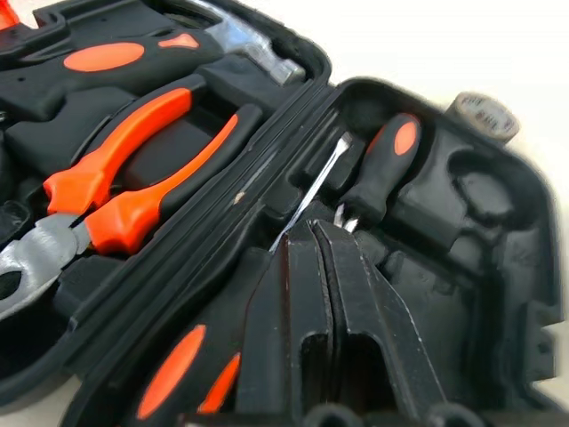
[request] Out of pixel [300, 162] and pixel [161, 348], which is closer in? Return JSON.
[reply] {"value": "pixel [161, 348]"}
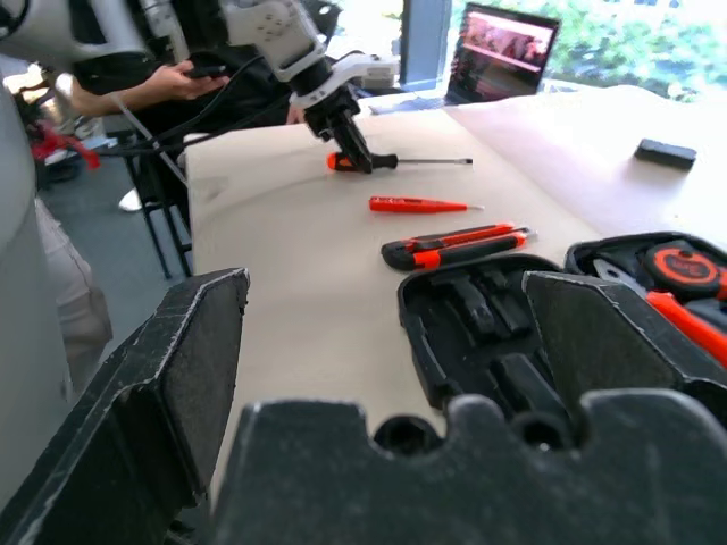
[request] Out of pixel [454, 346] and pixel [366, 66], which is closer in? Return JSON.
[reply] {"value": "pixel [454, 346]"}
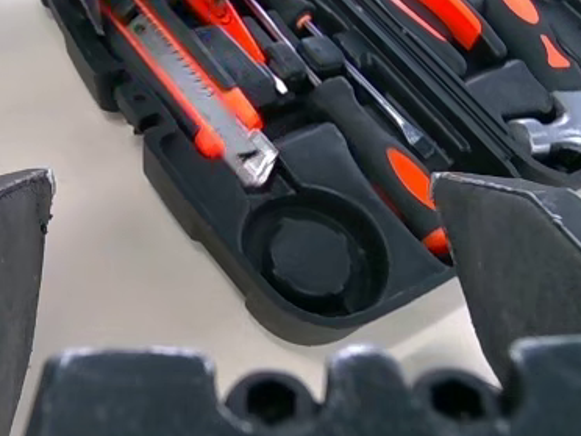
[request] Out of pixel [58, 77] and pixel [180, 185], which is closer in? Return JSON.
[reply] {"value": "pixel [180, 185]"}
